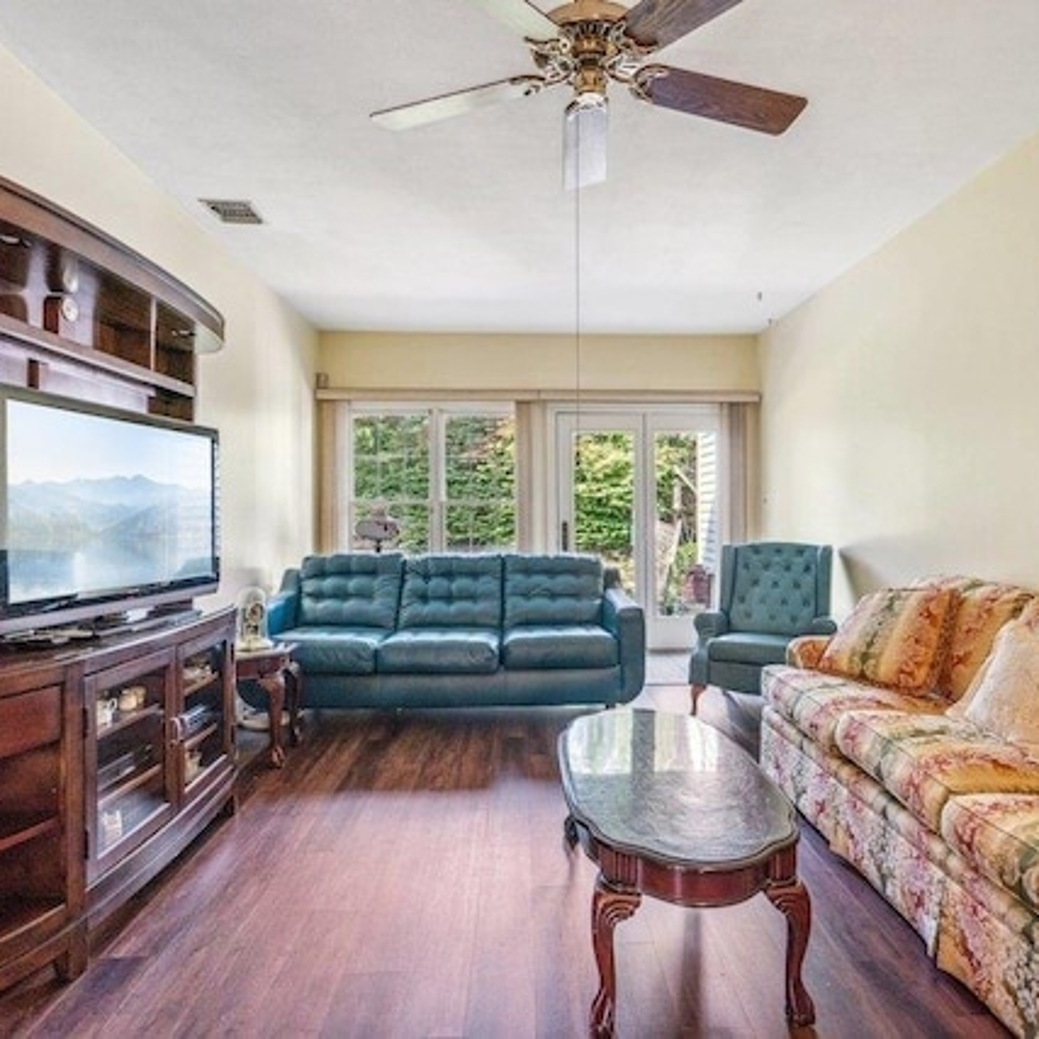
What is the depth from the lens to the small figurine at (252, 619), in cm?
358.8
